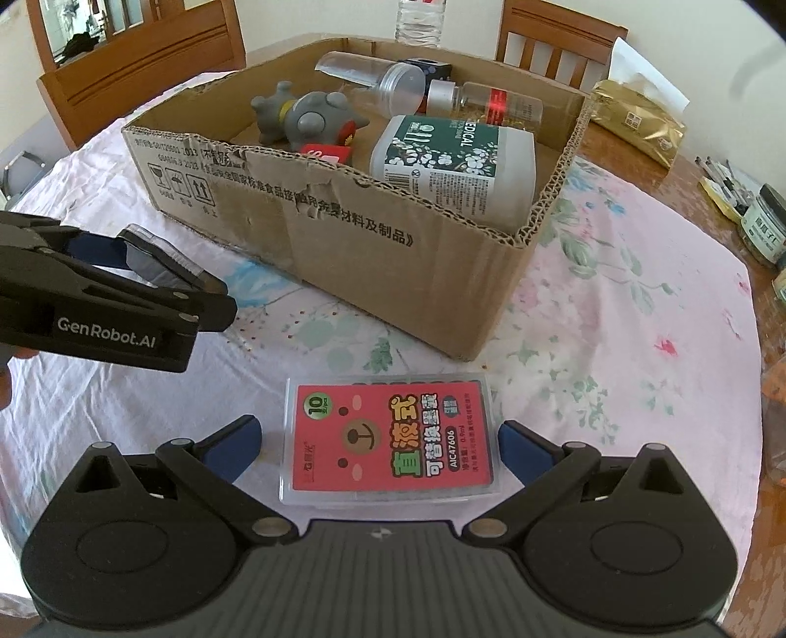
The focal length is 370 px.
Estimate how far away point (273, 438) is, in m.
0.147
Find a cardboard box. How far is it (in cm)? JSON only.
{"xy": [437, 275], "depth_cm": 12.8}
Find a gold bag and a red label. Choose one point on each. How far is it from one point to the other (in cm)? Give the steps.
Gold bag: at (631, 116), depth ≈ 30.4 cm
Red label: at (380, 437), depth ≈ 13.6 cm
Difference across the image ≈ 43.3 cm
Depth difference = 30.4 - 13.6 = 16.8 cm
Distance = √(difference across the image² + depth difference²) = √(43.3² + 16.8²) = 46.4 cm
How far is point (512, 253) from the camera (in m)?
0.104
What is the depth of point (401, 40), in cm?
38.2
